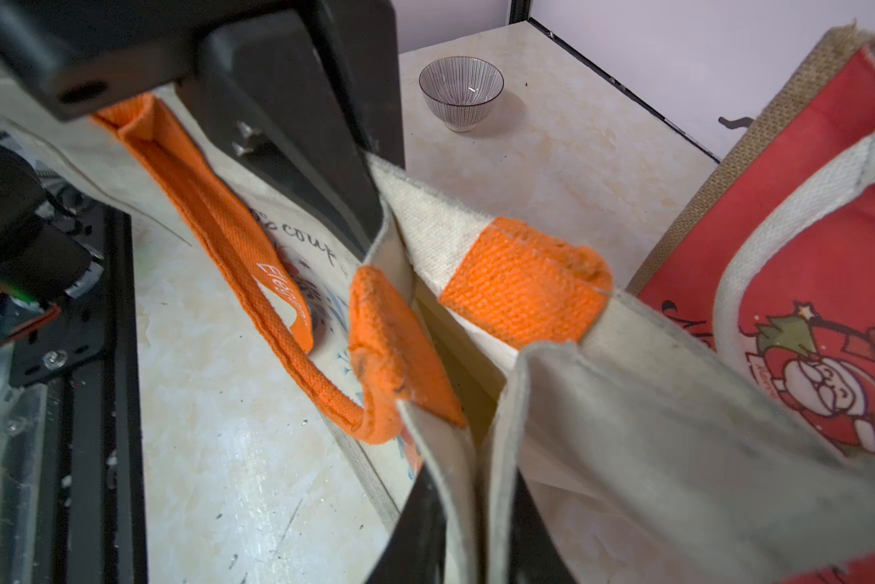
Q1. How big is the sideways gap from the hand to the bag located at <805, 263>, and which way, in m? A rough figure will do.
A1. 0.19 metres to the right

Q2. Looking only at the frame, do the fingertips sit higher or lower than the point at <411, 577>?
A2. higher

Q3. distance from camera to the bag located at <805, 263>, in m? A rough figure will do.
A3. 0.19 metres

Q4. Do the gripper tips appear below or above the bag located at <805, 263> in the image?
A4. below

